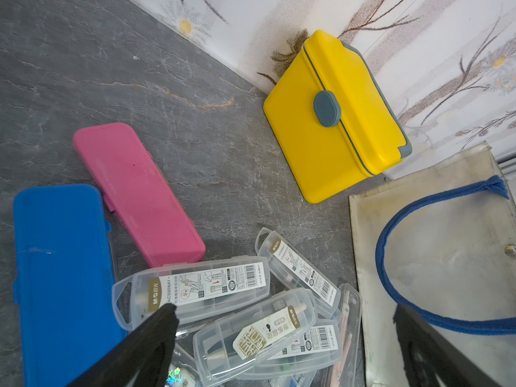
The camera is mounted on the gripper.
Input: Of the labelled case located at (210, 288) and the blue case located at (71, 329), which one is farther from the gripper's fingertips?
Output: the blue case
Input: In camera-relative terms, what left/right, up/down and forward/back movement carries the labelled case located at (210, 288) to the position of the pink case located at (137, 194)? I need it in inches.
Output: left 3.0 inches, up 3.1 inches and forward 0.6 inches
